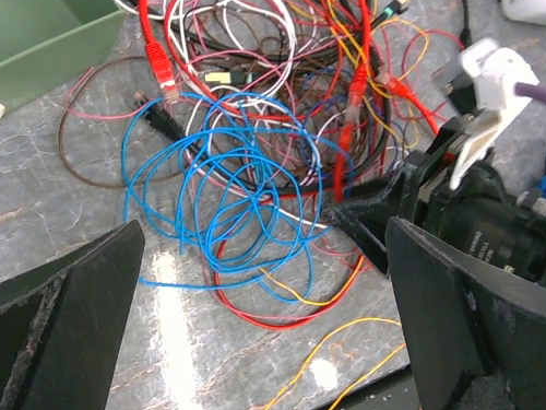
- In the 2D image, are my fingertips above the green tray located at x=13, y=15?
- No.
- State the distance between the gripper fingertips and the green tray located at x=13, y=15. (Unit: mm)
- I'd put it at 237 millimetres.
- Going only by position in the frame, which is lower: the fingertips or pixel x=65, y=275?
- Pixel x=65, y=275 is lower in the frame.
